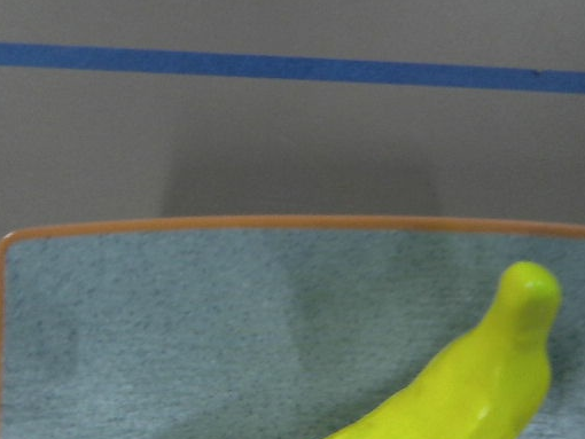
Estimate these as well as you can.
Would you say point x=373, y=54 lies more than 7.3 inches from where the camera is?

Yes

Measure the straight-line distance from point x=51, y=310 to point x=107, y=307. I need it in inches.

Around 0.8 inches

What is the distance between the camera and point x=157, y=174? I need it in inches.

Around 8.9 inches

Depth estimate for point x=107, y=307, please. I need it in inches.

Around 7.4 inches

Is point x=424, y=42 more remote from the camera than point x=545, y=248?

Yes

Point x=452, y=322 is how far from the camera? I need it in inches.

Around 7.3 inches

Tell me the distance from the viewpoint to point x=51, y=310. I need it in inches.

Around 7.4 inches

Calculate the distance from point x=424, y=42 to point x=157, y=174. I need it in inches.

Around 5.2 inches

